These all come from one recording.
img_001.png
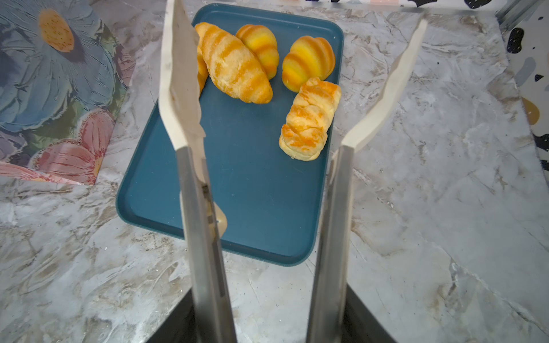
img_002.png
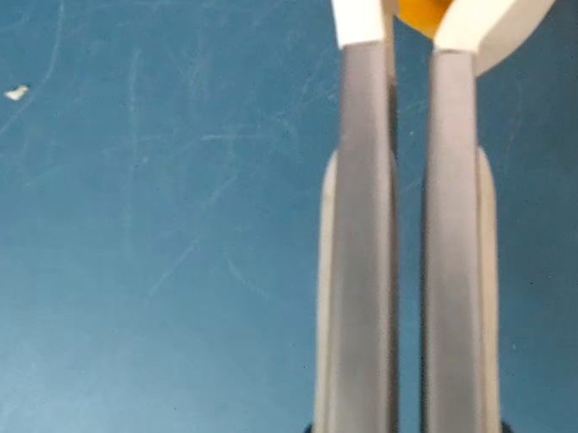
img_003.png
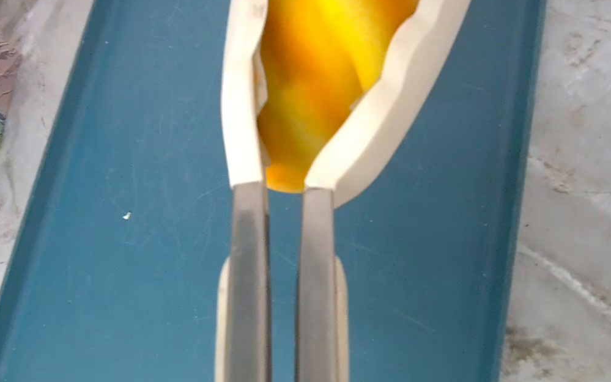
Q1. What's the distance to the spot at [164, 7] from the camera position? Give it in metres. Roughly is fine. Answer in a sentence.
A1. The estimated depth of the spot at [164, 7] from the camera is 0.28m.

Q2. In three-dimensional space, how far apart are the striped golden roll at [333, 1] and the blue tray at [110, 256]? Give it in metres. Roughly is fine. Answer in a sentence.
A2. The vector from the striped golden roll at [333, 1] to the blue tray at [110, 256] has a length of 0.19m.

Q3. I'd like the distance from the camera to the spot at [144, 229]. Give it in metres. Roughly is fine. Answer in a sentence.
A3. The spot at [144, 229] is at a depth of 0.23m.

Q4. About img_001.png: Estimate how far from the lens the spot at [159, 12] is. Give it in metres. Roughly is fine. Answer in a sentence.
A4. From where the picture was taken, the spot at [159, 12] is about 0.37m away.

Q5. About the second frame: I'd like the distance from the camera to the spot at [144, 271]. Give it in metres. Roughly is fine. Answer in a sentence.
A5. The camera is separated from the spot at [144, 271] by 0.16m.

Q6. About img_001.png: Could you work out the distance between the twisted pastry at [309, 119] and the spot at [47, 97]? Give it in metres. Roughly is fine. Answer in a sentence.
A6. distance from the twisted pastry at [309, 119] to the spot at [47, 97] is roughly 0.29m

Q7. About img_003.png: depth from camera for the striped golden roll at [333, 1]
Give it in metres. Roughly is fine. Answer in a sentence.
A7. In camera coordinates, the striped golden roll at [333, 1] has a depth of 0.11m.

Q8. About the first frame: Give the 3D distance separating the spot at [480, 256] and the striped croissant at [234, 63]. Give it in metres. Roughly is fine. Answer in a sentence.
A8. Going straight from the spot at [480, 256] to the striped croissant at [234, 63] covers 0.39m.

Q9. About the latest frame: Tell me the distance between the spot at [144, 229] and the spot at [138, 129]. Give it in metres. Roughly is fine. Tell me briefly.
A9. Straight-line distance, the spot at [144, 229] to the spot at [138, 129]: 0.06m.

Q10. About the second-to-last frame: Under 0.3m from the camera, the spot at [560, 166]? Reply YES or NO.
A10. YES.

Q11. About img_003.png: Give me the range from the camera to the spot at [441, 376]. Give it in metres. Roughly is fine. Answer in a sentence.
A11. From the lens, the spot at [441, 376] is about 0.17m away.

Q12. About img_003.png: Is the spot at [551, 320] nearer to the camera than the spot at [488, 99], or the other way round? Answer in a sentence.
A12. Of the spot at [488, 99] and the spot at [551, 320], the shallower in depth is the spot at [551, 320].

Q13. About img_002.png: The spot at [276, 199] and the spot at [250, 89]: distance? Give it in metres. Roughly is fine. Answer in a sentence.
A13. Measured in 3D, the distance from the spot at [276, 199] to the spot at [250, 89] is 0.03m.

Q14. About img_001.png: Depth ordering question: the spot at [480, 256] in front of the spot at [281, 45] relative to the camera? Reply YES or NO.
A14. YES.

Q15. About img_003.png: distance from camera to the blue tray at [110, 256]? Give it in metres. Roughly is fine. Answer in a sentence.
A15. The camera's distance to the blue tray at [110, 256] comes out to 0.23m.

